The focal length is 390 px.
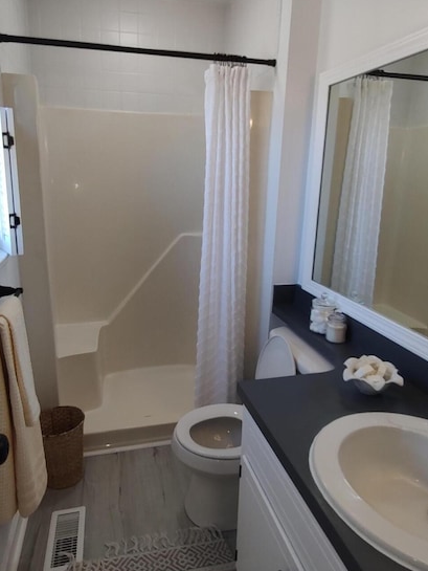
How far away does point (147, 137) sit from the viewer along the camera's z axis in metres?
2.55

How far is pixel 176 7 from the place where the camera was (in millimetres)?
2473

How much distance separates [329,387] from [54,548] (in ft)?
4.08

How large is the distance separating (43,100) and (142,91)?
2.11 ft

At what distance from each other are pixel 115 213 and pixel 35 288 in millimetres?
958

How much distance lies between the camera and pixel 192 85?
105 inches

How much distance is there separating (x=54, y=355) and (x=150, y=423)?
0.66 meters

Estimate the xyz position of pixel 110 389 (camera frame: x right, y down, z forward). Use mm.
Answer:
(-668, 658, 2522)

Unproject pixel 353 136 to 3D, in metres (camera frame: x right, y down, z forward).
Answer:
(0.55, -0.60, 1.57)

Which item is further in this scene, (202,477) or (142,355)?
(142,355)

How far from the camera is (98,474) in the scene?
1934 millimetres

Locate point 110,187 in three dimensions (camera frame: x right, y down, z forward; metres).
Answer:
(-0.69, -0.66, 2.56)

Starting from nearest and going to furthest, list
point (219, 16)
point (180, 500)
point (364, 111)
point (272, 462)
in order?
1. point (272, 462)
2. point (364, 111)
3. point (180, 500)
4. point (219, 16)

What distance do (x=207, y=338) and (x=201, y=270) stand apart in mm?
369

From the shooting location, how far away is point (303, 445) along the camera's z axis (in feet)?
3.13

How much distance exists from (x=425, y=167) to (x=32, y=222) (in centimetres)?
155

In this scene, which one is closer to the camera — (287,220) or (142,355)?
(287,220)

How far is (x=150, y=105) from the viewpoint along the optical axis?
2.62 metres

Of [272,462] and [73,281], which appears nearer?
[272,462]

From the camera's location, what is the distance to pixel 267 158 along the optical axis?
6.41 feet

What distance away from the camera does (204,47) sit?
8.53 ft

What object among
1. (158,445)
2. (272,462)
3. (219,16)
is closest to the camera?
(272,462)

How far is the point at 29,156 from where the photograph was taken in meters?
1.64
